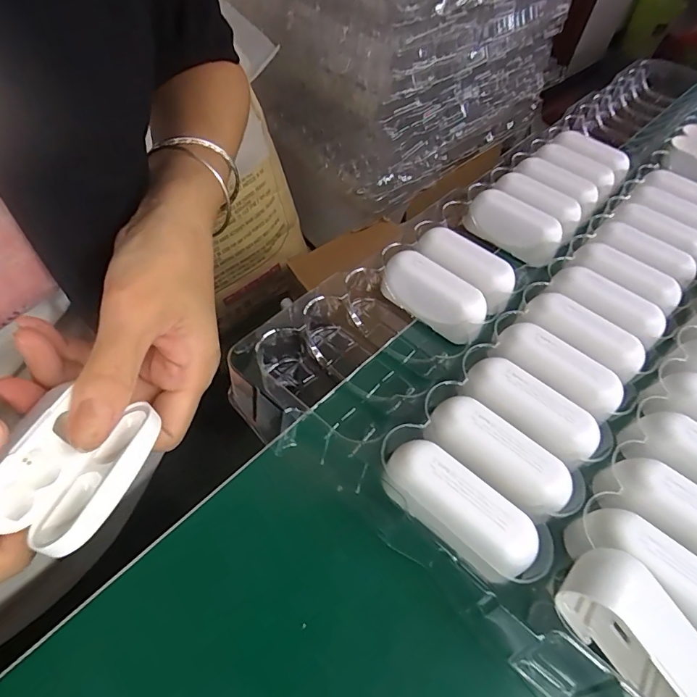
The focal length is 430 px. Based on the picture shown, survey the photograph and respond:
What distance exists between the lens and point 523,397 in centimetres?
19.5

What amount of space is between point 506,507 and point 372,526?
0.182 feet

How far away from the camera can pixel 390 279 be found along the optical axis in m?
0.247

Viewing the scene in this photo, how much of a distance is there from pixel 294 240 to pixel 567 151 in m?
0.658

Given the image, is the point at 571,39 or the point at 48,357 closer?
the point at 48,357

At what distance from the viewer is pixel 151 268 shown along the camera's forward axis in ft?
0.647

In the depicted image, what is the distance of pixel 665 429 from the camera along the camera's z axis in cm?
19.1

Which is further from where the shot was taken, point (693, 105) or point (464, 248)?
point (693, 105)

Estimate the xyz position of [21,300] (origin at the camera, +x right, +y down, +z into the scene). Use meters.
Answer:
(-0.151, -0.022, 0.199)

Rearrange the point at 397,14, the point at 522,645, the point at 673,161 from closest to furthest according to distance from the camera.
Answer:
the point at 522,645 → the point at 673,161 → the point at 397,14

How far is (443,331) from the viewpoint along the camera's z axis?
239 mm

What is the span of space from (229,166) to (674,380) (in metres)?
0.279

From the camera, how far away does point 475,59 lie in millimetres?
748

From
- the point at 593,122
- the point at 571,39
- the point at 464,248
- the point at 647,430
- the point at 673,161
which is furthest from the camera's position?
the point at 571,39

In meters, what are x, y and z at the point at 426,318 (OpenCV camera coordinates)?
(0.044, -0.017, 0.243)

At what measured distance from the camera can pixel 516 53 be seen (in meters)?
0.853

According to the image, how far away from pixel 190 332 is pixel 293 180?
84.2cm

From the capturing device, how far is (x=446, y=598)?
0.547ft

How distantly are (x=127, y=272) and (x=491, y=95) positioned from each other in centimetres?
95.4

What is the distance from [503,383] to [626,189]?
211 millimetres

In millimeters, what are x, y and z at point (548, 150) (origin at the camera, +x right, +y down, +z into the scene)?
(155, -153, 333)

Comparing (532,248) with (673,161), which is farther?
(673,161)

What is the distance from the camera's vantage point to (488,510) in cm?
16.0
